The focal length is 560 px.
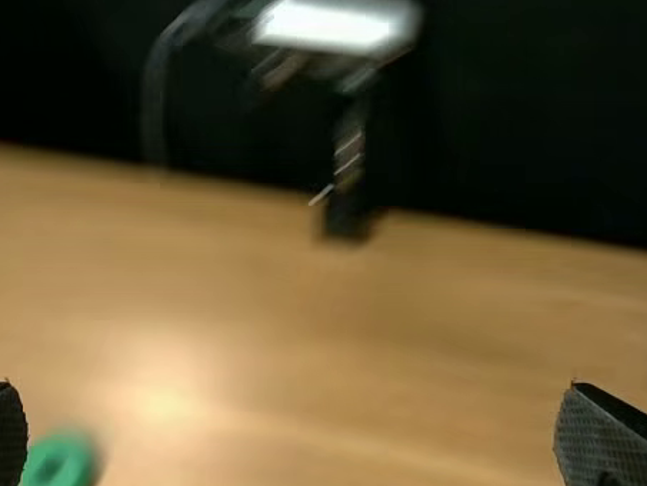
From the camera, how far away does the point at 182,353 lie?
1.592ft

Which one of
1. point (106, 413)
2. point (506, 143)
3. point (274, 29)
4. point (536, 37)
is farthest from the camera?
point (506, 143)

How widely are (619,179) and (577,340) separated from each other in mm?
234

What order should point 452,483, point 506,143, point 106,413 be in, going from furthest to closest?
point 506,143 > point 106,413 > point 452,483

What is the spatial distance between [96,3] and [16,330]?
15.23 inches

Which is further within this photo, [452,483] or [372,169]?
[372,169]

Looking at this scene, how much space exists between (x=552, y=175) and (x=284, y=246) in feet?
1.080

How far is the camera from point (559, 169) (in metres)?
0.643

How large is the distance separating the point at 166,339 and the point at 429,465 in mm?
241

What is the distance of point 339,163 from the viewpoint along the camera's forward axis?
1.764 ft

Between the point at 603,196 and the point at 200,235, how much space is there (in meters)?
0.460

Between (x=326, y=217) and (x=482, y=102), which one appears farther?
(x=482, y=102)

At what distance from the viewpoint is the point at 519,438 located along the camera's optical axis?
1.465 feet

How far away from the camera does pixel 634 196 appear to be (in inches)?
25.25

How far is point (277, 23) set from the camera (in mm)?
324

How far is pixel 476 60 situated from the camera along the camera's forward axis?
57.1 centimetres

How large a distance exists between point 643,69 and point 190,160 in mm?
540

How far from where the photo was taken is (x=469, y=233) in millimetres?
562

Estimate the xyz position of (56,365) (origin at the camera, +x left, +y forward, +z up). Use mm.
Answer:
(235, 478, -107)

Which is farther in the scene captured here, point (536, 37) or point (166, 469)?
point (536, 37)

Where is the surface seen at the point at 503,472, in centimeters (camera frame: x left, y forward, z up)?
(-13.3, 43.1, -17.0)

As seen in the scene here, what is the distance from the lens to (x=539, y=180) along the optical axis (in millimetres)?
664

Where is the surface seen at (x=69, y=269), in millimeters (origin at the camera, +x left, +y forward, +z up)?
(252, 536, -26)
